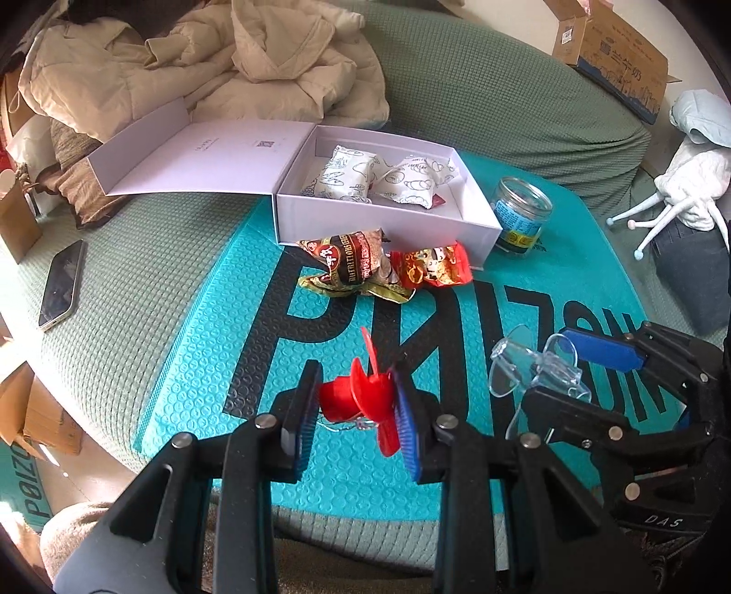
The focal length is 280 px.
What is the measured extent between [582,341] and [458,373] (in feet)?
0.350

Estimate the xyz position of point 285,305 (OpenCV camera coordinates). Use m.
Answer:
(-0.060, 0.010, 0.230)

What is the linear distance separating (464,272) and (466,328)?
0.050 meters

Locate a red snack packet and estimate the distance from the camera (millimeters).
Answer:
[432, 270], 248 millimeters

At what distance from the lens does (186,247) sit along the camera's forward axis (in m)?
0.262

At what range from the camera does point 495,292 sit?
0.270 meters

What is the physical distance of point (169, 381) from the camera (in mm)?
170

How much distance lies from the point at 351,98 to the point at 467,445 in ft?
1.880

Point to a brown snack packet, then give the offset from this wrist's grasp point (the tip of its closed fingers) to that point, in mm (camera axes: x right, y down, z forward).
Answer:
(352, 267), offset (-3, -54, 81)

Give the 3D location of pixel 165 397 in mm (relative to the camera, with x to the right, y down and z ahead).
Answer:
(-142, 76, 162)

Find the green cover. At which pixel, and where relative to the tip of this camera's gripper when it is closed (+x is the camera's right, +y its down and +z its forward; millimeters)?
[137, 238], offset (-276, -105, 139)

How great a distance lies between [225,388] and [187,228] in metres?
0.210

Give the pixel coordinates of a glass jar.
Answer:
[521, 220]

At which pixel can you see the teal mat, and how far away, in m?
[192, 347], 0.190 m

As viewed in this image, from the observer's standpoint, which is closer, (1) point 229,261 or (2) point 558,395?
(2) point 558,395

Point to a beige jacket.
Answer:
[219, 69]

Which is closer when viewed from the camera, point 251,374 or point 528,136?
point 251,374

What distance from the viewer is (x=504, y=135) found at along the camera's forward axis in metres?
0.498

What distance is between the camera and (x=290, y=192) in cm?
28.0

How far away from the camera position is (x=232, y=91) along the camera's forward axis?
13.39 inches

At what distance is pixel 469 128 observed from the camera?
514 millimetres

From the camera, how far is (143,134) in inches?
9.69

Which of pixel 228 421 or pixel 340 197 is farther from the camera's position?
pixel 340 197
